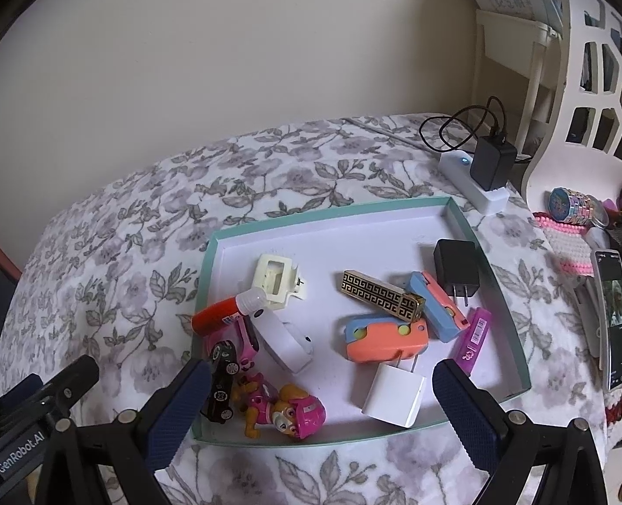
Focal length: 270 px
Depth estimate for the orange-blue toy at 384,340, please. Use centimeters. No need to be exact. I'd say 20 cm.
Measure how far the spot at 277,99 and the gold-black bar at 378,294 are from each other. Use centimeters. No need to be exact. ~48 cm
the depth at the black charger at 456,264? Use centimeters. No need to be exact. About 23 cm from the camera.
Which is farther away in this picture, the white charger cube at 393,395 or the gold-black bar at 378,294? The gold-black bar.
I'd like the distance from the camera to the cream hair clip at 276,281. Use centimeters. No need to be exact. About 25 cm from the camera.
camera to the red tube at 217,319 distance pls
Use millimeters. 220 mm.
